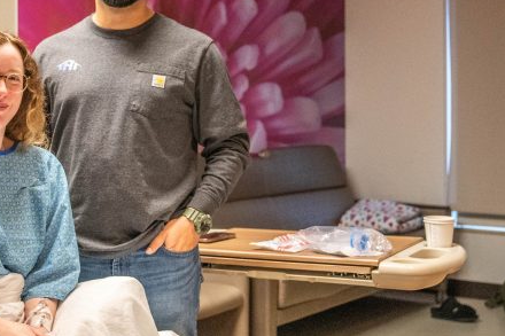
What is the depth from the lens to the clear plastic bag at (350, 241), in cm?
277.5
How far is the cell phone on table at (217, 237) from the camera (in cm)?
334.4
